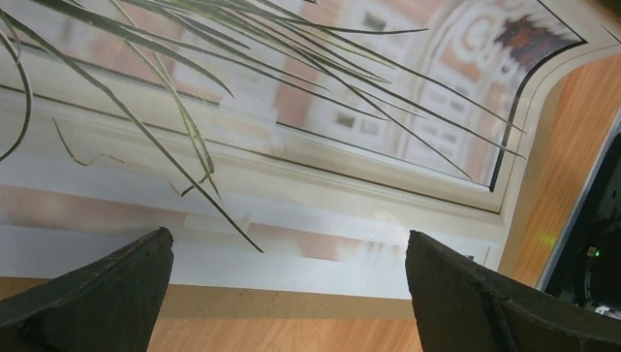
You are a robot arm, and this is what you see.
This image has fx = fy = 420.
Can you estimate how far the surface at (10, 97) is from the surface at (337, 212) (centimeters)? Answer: I'd say 13.0cm.
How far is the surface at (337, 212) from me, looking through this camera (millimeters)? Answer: 191mm.
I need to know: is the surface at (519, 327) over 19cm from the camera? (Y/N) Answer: N.
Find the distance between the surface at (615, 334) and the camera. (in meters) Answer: Maybe 0.067m.
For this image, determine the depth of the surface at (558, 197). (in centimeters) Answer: Somewhere near 30.1cm.
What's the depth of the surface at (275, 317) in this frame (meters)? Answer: Approximately 0.184m.
